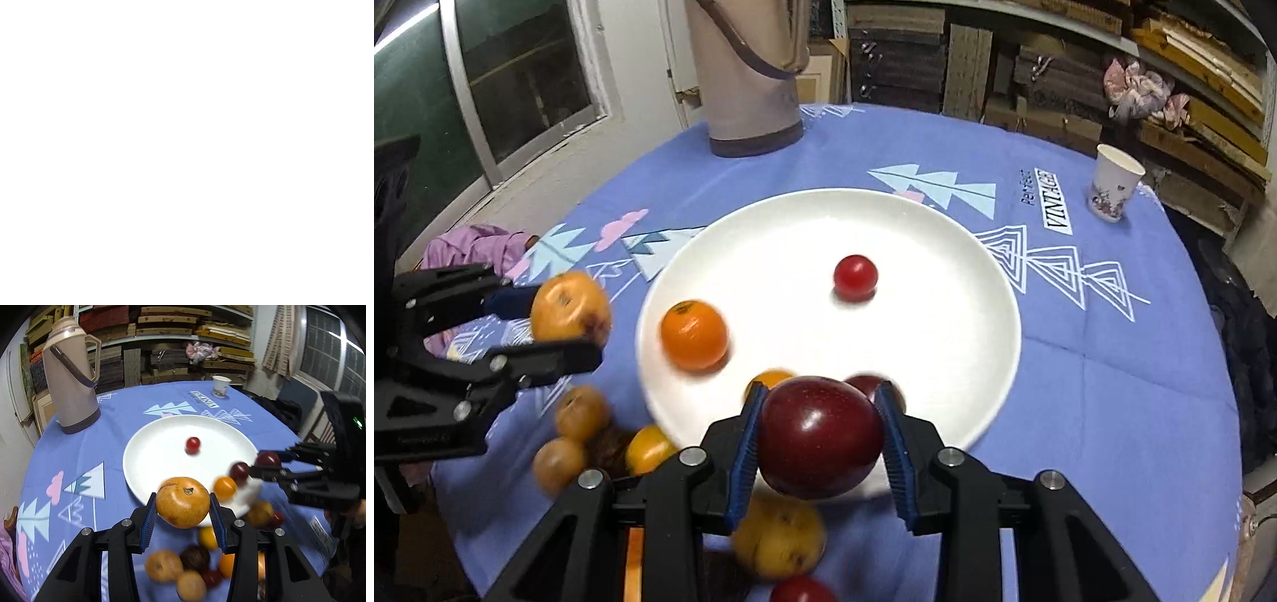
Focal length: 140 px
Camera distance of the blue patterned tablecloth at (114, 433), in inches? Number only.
13.1

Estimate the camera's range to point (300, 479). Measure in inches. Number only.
4.0

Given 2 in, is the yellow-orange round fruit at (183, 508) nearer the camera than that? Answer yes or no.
No

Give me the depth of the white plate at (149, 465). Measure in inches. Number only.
10.0

